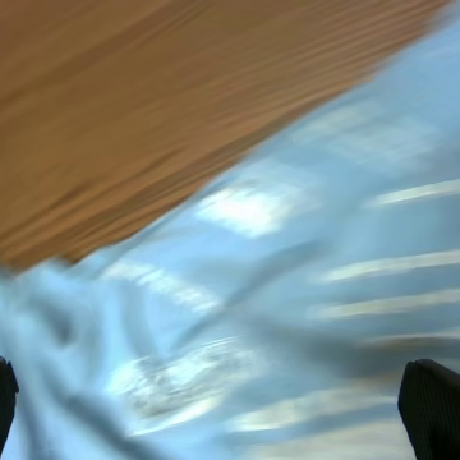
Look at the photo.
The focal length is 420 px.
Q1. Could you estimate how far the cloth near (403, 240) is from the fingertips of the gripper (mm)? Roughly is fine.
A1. 157 millimeters

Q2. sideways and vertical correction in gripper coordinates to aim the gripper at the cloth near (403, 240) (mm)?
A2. right 100 millimeters; down 23 millimeters

